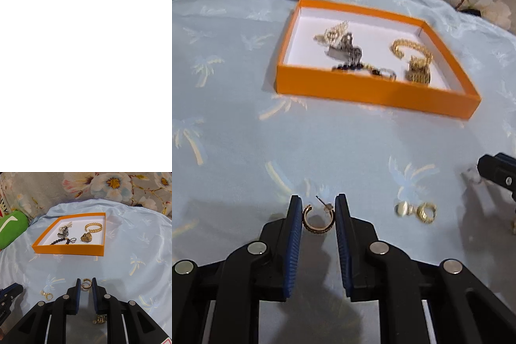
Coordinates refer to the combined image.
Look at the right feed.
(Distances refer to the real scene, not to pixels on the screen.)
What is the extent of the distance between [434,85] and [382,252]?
9.82 inches

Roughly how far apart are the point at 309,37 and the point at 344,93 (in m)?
0.133

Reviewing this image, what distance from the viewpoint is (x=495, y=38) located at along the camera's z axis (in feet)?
1.260

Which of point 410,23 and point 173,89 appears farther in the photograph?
point 410,23

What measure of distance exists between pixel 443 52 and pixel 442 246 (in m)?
0.259

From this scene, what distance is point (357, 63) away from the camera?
0.260 meters

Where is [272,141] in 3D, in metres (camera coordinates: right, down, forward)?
(-0.052, -0.022, 0.173)

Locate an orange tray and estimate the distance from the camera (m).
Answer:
(371,89), 0.205 m

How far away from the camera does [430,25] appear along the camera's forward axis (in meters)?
0.347

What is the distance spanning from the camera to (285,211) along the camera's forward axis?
0.473 feet

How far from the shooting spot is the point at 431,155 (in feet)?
0.649

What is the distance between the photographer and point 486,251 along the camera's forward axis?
0.154 metres

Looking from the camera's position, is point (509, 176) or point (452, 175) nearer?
point (509, 176)

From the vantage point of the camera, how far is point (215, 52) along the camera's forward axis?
0.222 m

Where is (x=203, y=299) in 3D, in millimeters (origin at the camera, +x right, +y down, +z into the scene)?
(-43, 43, 61)

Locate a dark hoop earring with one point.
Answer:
[317,219]

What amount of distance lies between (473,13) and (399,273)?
641 mm

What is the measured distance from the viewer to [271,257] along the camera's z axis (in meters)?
0.074

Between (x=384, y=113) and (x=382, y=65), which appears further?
(x=382, y=65)
